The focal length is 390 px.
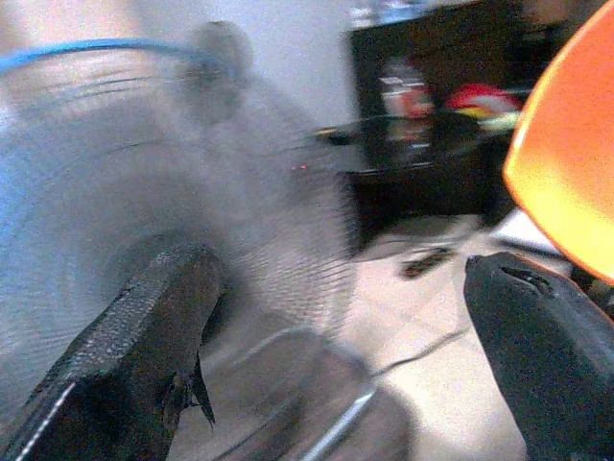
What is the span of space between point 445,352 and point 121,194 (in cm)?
85.5

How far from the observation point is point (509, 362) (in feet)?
0.265

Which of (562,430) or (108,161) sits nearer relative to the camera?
(562,430)

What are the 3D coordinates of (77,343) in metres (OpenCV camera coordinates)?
(-0.038, 0.019, 0.064)

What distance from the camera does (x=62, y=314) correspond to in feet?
0.790

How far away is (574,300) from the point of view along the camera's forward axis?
0.229 feet

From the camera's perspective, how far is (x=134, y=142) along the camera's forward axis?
271 millimetres

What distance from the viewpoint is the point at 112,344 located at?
0.201 feet

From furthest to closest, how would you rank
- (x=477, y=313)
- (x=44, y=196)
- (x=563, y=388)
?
(x=44, y=196) > (x=477, y=313) > (x=563, y=388)

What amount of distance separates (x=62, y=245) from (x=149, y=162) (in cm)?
7.9

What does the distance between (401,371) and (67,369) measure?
3.121 ft

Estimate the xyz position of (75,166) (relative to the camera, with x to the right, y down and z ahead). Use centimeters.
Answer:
(-14.9, -4.0, 24.7)

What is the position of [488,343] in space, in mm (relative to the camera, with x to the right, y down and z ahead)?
(42, 26, 90)

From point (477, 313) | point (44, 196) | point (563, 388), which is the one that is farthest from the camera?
point (44, 196)

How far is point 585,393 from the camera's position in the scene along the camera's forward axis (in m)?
0.061

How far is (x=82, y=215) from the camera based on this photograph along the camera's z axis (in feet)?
0.831

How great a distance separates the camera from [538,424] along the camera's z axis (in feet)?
0.234

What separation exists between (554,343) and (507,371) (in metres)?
0.016

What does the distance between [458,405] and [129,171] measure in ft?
2.748

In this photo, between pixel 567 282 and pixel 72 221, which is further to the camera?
pixel 72 221

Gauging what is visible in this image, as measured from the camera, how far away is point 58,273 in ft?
0.790

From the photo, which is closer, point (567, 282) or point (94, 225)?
point (567, 282)

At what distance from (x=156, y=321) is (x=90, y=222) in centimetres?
22.5
